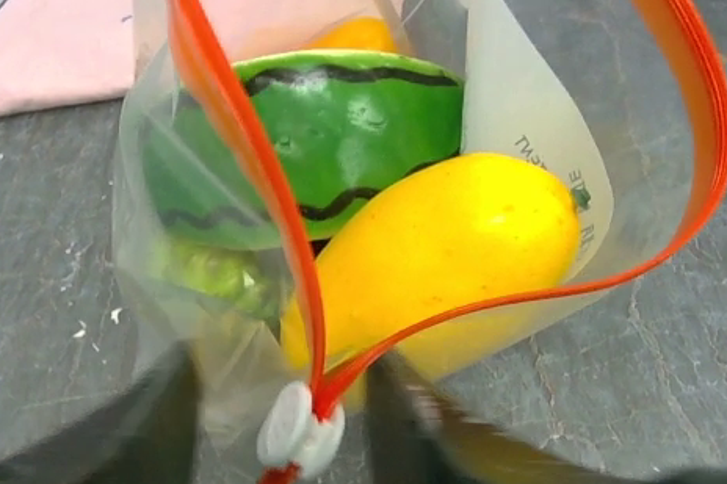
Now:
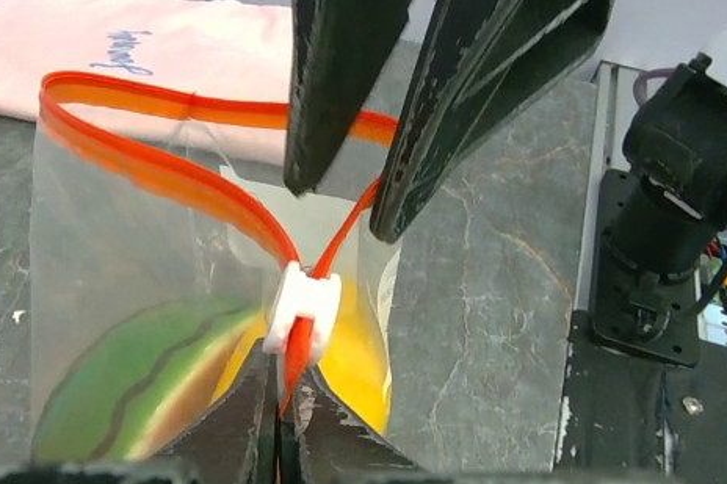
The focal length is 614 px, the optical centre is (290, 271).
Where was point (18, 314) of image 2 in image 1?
[115, 313]
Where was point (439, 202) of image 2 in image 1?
[570, 37]
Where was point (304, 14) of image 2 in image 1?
moved
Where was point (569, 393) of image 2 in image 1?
out of view
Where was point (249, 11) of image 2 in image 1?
out of view
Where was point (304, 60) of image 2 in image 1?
moved
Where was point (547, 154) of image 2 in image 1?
out of view
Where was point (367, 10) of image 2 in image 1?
moved
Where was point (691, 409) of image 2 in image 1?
out of view
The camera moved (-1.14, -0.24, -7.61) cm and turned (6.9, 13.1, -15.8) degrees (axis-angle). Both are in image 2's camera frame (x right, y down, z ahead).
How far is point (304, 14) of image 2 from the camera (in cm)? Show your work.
Same point in image 1: it moved, so can't triangulate
Estimated depth ≈ 14.3 cm
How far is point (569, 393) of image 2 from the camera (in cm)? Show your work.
Same point in image 1: out of view, so can't triangulate
Estimated depth ≈ 38.8 cm
